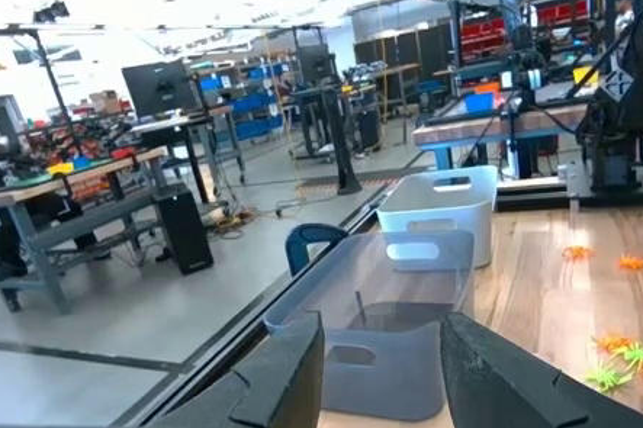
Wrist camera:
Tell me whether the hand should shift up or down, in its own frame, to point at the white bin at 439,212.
Down

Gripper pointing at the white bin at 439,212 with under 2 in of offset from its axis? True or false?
False

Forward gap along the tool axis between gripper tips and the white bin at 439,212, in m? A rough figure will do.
0.43 m

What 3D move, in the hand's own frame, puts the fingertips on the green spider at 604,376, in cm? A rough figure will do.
Right 18 cm, down 15 cm, forward 20 cm

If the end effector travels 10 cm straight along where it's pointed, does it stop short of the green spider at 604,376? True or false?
True

